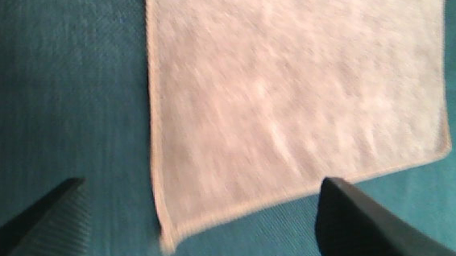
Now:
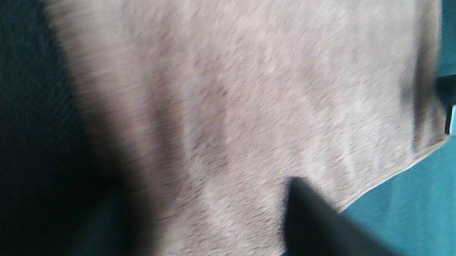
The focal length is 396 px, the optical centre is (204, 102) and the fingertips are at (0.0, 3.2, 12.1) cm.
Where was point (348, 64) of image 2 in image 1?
[372, 68]
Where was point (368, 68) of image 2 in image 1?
[388, 75]
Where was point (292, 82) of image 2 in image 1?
[331, 71]
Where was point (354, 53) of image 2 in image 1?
[376, 62]
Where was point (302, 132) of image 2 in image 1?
[338, 108]
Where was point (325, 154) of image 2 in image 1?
[354, 130]
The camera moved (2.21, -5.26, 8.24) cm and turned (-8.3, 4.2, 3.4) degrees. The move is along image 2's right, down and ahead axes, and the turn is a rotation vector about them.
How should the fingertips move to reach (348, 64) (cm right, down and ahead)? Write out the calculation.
Match in image 1: (372, 68)
Lens distortion: small
With the camera's turn undone = (372, 68) rotated by (8.3, -4.2, -3.4) degrees = (338, 2)
Parallax in y = 2 - 64 = -62 px
Pixels from centre = 2 - 102 = -100 px
Depth = (focal length * move down - pixels from centre * move ahead) / parallax = (396 * (-5.26) - (-100) * 8.24) / (-62) = (-2082.96 - (-824)) / (-62) = -1258.96 / (-62) = 20.3 cm
Right of the camera = (x - centre x) * depth / focal length = (348 - 204) * 20.3 / 396 = 7.4 cm
Down from the camera = (y - centre y) * depth / focal length = (64 - 102) * 20.3 / 396 = -1.9 cm
From the fingertips = (right, down, depth) - fingertips = (7.4, -1.9, 20.3) - (0.0, 3.2, 12.1) = (7.4, -5.1, 8.2) cm
Between the fingers? no
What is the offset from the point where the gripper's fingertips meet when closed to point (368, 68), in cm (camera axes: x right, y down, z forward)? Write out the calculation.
Match in image 1: (388, 75)
Lens distortion: small
With the camera's turn undone = (388, 75) rotated by (8.3, -4.2, -3.4) degrees = (354, 8)
Parallax in y = 8 - 68 = -60 px
Pixels from centre = 8 - 102 = -94 px
Depth = (focal length * move down - pixels from centre * move ahead) / parallax = (396 * (-5.26) - (-94) * 8.24) / (-60) = (-2082.96 - (-774.56)) / (-60) = -1308.4 / (-60) = 21.8 cm
Right of the camera = (x - centre x) * depth / focal length = (368 - 204) * 21.8 / 396 = 9.0 cm
Down from the camera = (y - centre y) * depth / focal length = (68 - 102) * 21.8 / 396 = -1.9 cm
From the fingertips = (right, down, depth) - fingertips = (9.0, -1.9, 21.8) - (0.0, 3.2, 12.1) = (9.0, -5.1, 9.7) cm
Between the fingers? no
